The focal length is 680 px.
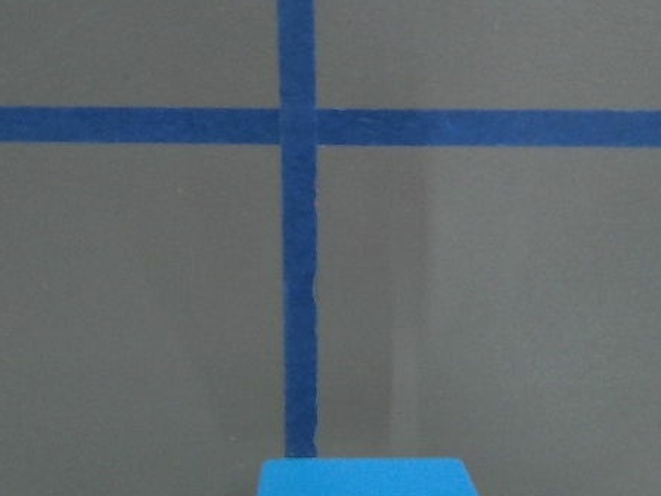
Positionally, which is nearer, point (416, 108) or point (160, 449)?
point (416, 108)

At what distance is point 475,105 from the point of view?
187mm

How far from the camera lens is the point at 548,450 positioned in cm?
20.7

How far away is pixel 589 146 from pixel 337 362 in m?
0.094

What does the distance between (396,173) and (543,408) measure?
83 mm

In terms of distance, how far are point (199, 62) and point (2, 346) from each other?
104 mm

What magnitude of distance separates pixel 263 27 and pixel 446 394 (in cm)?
11.8

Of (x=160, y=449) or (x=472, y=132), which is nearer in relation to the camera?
(x=472, y=132)

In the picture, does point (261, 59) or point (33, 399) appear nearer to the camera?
point (261, 59)

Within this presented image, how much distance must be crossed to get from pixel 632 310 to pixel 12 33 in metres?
0.191

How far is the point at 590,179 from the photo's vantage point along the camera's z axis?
0.626ft

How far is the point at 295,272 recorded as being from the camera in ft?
0.646

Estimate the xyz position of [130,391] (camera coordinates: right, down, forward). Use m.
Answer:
(-0.061, 0.044, 0.205)

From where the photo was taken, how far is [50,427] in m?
0.208

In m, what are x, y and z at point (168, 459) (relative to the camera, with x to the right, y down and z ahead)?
(-0.050, 0.065, 0.209)

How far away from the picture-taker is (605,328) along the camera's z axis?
19.9cm

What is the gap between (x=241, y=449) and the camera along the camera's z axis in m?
0.208

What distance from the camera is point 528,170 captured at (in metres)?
0.190

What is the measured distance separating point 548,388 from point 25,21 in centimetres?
18.2

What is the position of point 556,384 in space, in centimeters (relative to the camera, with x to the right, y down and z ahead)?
(6.7, 4.0, 20.3)

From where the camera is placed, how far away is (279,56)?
0.185 metres
